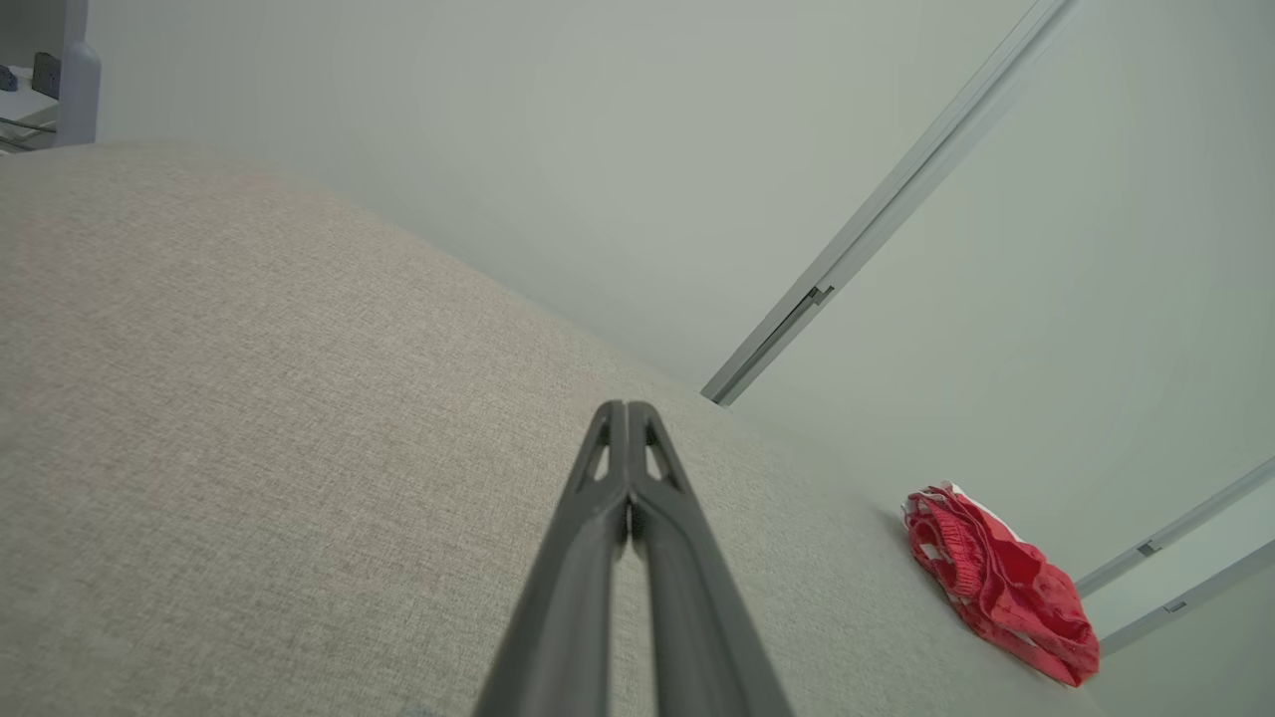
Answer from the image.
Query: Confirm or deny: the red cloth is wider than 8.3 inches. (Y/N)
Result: N
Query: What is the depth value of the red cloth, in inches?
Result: 15.9 inches
